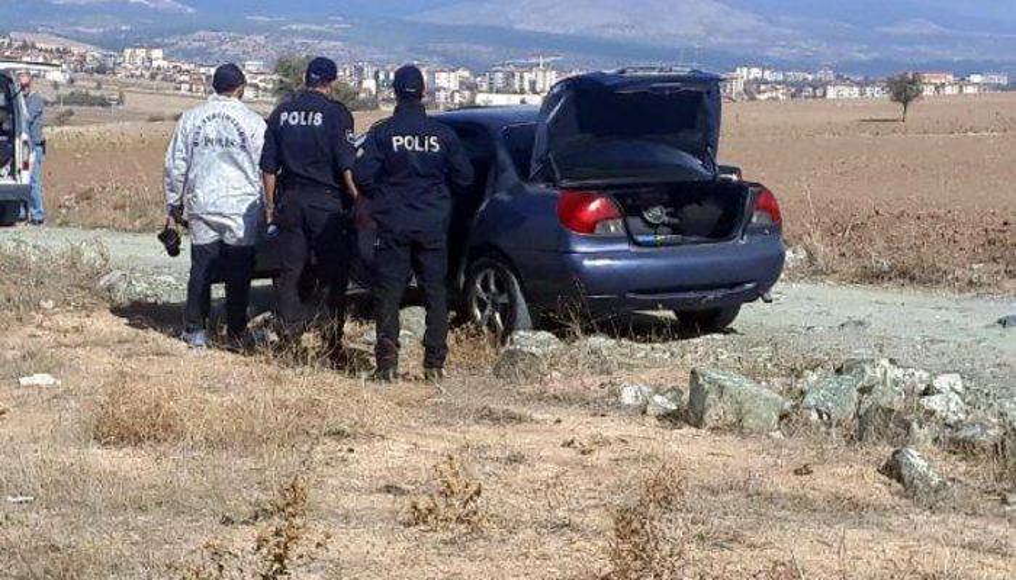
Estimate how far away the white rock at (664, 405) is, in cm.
838.3
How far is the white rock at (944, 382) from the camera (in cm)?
850.8
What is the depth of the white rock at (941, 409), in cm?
808.6
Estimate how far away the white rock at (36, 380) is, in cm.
903.9
